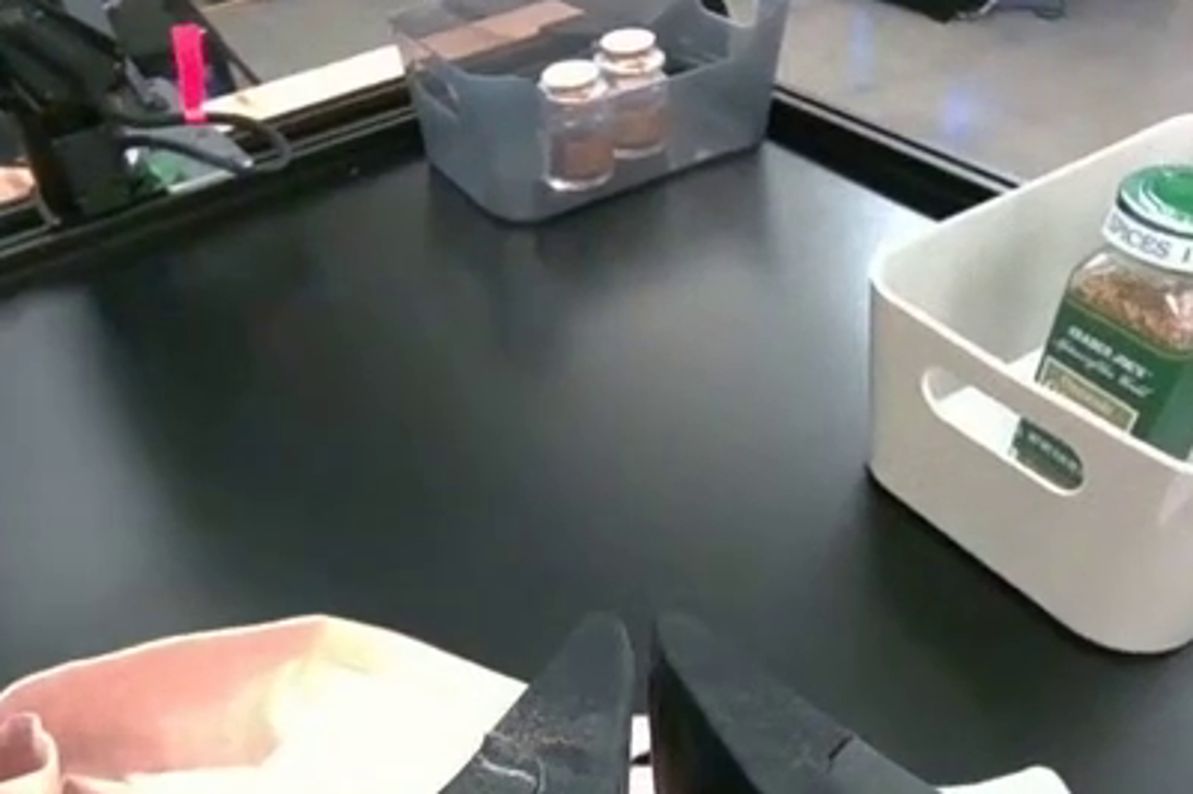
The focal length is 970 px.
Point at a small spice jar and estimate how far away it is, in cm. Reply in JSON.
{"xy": [630, 58], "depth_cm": 51.7}
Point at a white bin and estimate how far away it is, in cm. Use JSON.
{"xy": [1140, 550], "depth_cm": 26.1}
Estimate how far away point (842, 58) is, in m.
2.792
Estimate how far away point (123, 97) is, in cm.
51.3
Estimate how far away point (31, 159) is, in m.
0.520
